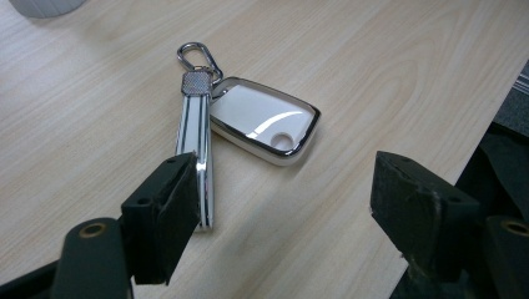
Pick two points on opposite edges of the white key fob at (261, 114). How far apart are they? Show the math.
True size ≈ 4.0 cm
Endpoints: (246, 150), (273, 89)
Size in the image = √((273 − 246)² + (150 − 89)²) = 67 px
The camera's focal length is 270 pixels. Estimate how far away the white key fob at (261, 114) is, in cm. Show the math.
Depth = focal length × true size ÷ size in the image = 270 × 4.0 ÷ 67 = 16.1 cm
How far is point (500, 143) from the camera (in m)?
0.280
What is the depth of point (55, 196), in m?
0.145
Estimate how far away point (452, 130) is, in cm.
17.0
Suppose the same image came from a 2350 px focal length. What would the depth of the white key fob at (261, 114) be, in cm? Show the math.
Depth = focal length × true size ÷ size in the image = 2350 × 4.0 ÷ 67 = 140.3 cm
